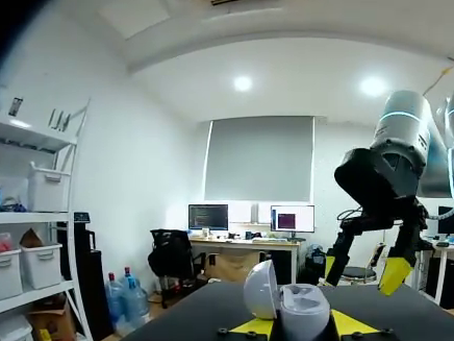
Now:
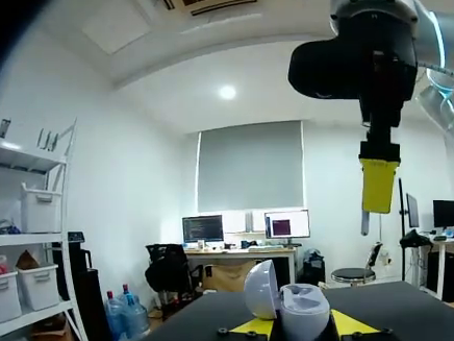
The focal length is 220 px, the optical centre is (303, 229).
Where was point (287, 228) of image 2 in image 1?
[292, 222]
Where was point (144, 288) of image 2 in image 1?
[145, 272]
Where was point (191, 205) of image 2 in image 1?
[197, 193]
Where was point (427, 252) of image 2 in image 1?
[429, 257]
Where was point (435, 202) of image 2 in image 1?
[441, 208]
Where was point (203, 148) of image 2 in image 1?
[214, 137]
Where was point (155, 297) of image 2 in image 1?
[156, 282]
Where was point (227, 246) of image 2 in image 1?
[231, 236]
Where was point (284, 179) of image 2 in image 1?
[293, 174]
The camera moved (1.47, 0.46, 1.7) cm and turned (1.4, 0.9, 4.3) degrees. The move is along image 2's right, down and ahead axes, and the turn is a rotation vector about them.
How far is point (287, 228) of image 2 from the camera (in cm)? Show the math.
Match in image 1: (292, 222)
Lens distortion: small
Without the rotation = (292, 222) rotated by (-1.4, -0.9, -4.3) degrees = (288, 228)
Disparity in x = 288 − 287 = 1 px, too small to triangulate
Depth by eye ≈ 277.9 cm
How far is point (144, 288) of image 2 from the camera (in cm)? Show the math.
Match in image 1: (145, 272)
Lens distortion: too large to triangulate
Depth by eye ≈ 200.7 cm
